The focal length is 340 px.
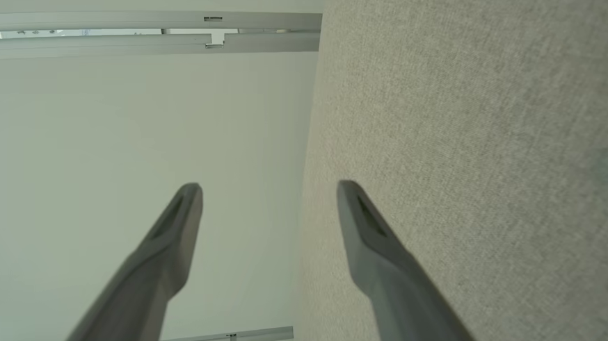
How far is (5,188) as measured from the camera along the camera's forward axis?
66.4 centimetres

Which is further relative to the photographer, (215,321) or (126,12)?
(215,321)

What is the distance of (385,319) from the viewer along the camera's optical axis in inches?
3.01

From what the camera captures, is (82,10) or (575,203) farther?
(82,10)

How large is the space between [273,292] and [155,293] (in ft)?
3.548

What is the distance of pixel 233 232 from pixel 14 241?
0.531 m

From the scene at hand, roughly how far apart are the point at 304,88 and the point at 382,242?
69.4 centimetres

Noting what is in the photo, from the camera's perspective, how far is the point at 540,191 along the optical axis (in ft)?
0.449

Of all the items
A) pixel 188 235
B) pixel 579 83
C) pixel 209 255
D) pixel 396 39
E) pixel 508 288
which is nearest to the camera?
pixel 188 235

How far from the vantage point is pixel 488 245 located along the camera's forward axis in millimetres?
162

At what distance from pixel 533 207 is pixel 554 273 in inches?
0.97

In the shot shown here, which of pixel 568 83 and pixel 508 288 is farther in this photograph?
pixel 508 288

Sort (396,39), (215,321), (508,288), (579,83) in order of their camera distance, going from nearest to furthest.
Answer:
(579,83) → (508,288) → (396,39) → (215,321)

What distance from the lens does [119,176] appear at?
731 mm

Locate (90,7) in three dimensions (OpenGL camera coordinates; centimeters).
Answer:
(-38.3, 29.7, -56.7)

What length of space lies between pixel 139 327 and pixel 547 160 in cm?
14.1

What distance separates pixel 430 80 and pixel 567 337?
0.124 m

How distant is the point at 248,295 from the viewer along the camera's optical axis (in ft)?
3.487

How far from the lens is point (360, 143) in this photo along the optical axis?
0.911 feet

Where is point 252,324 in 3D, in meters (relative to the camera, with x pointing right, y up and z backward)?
(-0.170, -0.518, -1.149)

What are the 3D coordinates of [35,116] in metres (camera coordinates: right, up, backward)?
(-0.530, 0.108, -0.613)

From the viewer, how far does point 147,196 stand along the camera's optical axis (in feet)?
2.557

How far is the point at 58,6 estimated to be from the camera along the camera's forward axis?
0.552 m
